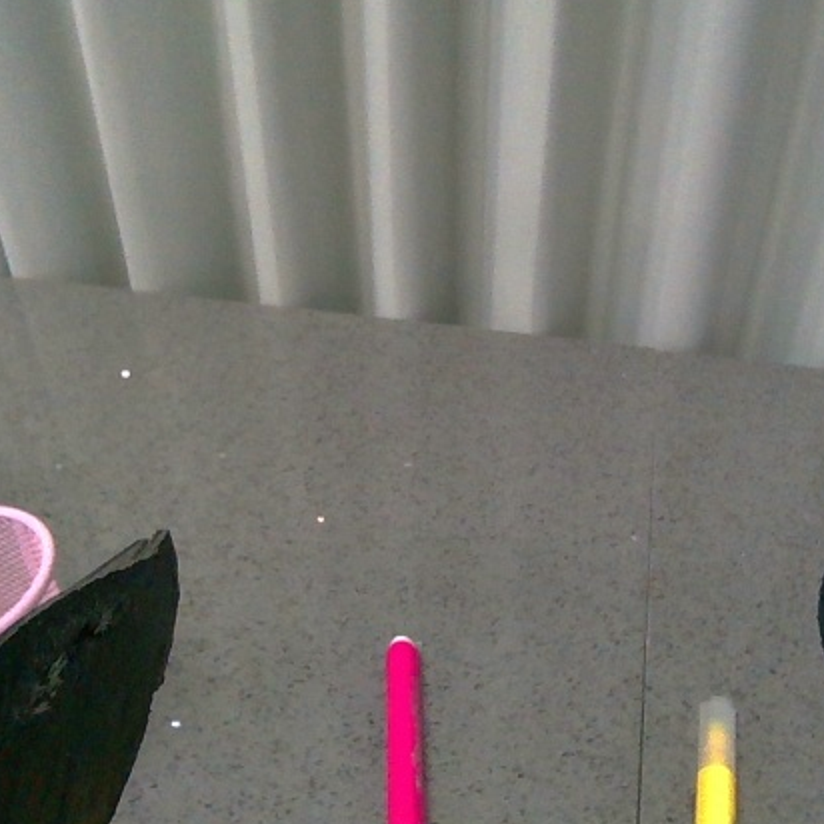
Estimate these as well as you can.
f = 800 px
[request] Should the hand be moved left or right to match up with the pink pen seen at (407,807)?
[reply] left
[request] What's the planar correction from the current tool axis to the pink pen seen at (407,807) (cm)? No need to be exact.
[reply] left by 2; down by 23
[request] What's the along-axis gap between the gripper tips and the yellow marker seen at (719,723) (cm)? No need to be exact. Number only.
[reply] 16
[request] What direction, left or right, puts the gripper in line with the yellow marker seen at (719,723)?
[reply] right
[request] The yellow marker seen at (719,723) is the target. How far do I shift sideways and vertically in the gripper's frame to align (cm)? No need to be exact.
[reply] right by 12; down by 23
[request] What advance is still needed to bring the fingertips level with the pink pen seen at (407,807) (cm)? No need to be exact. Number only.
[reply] 12
